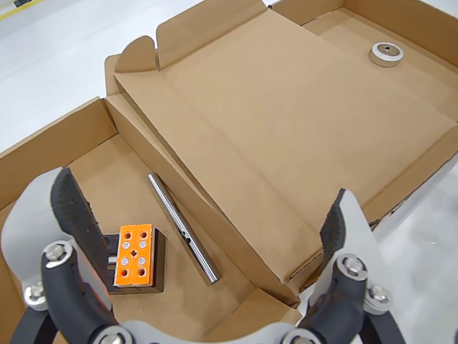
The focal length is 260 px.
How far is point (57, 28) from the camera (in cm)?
186.2
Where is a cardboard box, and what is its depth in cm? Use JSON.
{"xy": [289, 126], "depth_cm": 28.9}
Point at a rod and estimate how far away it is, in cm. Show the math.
Position in the image: (184, 230)
Edges: (151, 172), (216, 282)
Span in pixels = √((216 − 151)² + (282 − 172)²) = 128 px
True span ≈ 15.2 cm
Depth = focal length × true span ÷ span in pixels = 260 × 15.2 ÷ 128 = 30.9 cm
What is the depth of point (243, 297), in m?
0.254
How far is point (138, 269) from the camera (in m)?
0.231
